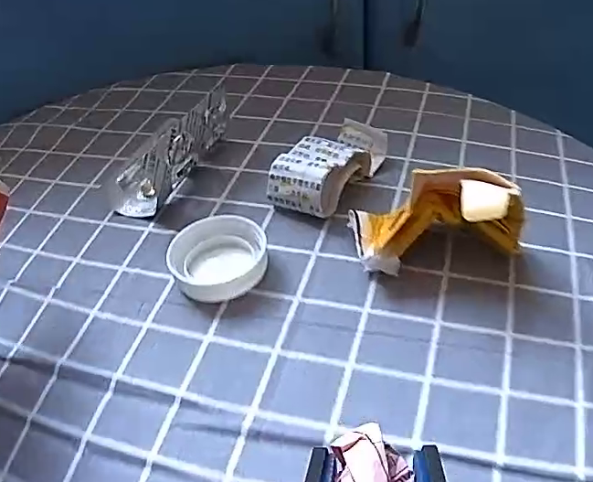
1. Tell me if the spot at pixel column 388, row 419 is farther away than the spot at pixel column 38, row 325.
no
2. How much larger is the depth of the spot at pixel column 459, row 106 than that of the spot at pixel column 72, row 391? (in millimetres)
131 mm
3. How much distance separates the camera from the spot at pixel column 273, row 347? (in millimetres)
199 mm
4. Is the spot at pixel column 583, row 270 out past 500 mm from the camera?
no
